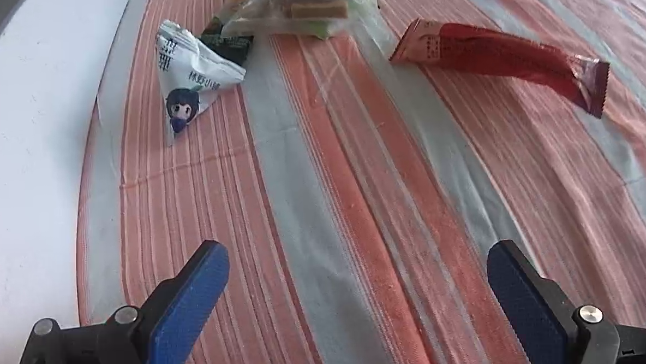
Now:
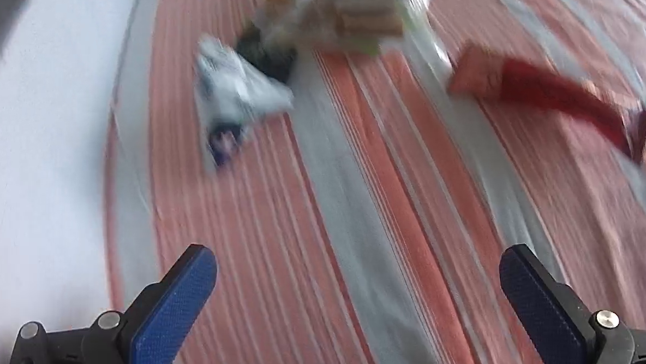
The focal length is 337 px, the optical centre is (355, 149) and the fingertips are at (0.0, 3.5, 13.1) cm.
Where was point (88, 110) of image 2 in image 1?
[75, 94]
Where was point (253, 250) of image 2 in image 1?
[199, 207]
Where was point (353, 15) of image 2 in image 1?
[301, 1]
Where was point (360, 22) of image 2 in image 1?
[307, 7]
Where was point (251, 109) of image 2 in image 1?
[204, 80]
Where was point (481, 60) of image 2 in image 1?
[423, 30]
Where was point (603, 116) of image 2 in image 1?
[554, 71]
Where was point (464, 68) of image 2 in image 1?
[407, 39]
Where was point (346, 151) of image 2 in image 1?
[290, 117]
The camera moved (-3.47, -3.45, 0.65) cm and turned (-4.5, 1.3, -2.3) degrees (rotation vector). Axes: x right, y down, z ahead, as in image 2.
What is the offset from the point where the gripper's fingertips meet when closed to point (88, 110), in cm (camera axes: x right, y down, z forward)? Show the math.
Match in image 1: (75, 94)
Lens distortion: too large to triangulate
Depth by eye ≈ 15.3 cm
Right of the camera ≈ -15.9 cm
Down from the camera ≈ -2.4 cm
Offset = (right, down, depth) - fingertips = (-15.9, -2.4, 15.3) - (0.0, 3.5, 13.1) = (-15.9, -5.9, 2.2) cm
Is that point where the fingertips would close? no
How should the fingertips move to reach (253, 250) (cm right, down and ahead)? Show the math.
Match in image 1: (199, 207)
Lens distortion: significant, but it mostly cancels in the depth
Without the rotation = (199, 207) rotated by (4.5, -1.3, 2.3) degrees = (189, 174)
Parallax in y = 174 - 250 = -76 px
Pixels from centre = 174 - 149 = 25 px
Depth = (focal length * move down - pixels from centre * move ahead) / parallax = (337 * (-3.45) - 25 * 0.65) / (-76) = (-1162.65 - 16.25) / (-76) = -1178.9 / (-76) = 15.5 cm
Right of the camera ≈ -5.0 cm
Down from the camera ≈ 4.9 cm
Offset = (right, down, depth) - fingertips = (-5.0, 4.9, 15.5) - (0.0, 3.5, 13.1) = (-5.0, 1.4, 2.4) cm
Is that point where the fingertips would close? no
